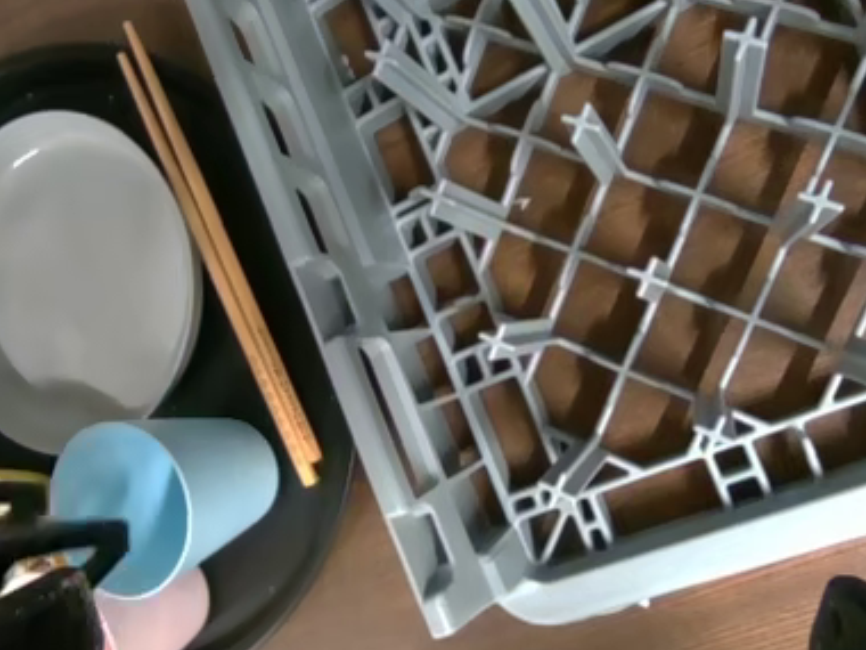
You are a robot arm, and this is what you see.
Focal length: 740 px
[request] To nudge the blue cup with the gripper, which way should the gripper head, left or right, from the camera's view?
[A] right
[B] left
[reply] B
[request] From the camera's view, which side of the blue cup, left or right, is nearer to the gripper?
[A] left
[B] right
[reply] B
